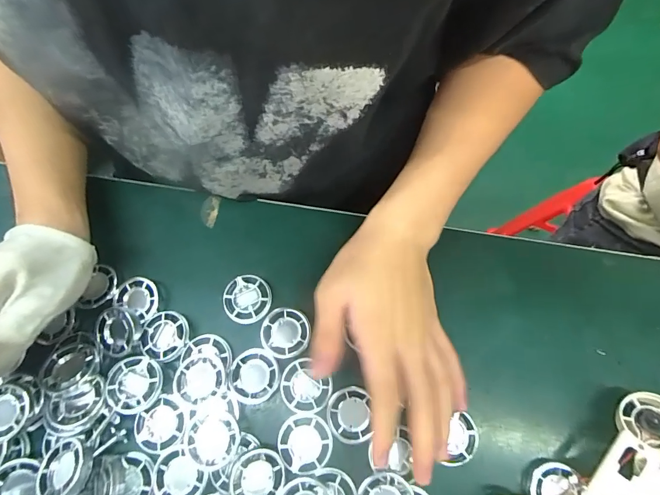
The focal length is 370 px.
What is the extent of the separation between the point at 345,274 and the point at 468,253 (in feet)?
0.41

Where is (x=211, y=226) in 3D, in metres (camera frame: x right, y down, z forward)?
(-0.107, -0.019, 0.336)

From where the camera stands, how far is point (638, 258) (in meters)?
0.32

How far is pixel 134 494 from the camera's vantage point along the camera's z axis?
260 mm

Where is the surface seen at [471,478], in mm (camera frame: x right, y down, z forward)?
(106, 173, 278)

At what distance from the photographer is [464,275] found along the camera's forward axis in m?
0.33

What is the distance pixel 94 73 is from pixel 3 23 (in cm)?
4.5

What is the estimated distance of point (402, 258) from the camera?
26.7cm

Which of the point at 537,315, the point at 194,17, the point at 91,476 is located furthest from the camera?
the point at 537,315

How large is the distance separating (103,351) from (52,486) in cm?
9.0

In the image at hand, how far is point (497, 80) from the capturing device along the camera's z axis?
30.0 centimetres

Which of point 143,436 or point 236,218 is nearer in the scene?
point 143,436

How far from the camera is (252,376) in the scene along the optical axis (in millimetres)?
284

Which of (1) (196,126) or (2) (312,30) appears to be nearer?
(2) (312,30)

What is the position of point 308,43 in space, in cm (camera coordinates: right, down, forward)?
(-1.1, -10.2, 18.7)

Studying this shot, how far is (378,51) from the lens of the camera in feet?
0.65

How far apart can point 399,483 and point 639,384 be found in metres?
0.20

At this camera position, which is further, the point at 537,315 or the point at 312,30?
the point at 537,315

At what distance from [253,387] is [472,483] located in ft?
0.58

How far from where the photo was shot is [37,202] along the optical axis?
0.29 metres

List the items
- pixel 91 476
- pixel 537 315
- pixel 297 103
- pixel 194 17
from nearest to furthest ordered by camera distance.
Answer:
pixel 194 17 < pixel 297 103 < pixel 91 476 < pixel 537 315

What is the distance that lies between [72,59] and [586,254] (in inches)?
15.71

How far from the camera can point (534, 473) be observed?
0.871 feet
